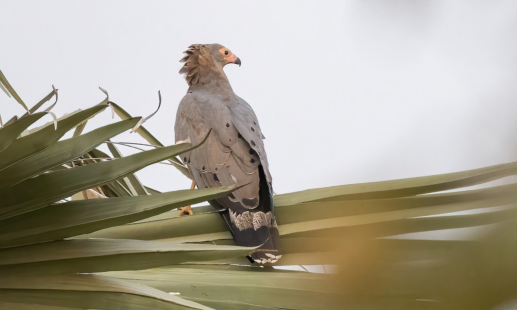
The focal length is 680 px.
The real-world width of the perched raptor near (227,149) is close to 0.20 metres.
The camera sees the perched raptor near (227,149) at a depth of 1.68 metres.
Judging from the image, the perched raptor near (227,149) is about 0.57 metres long.
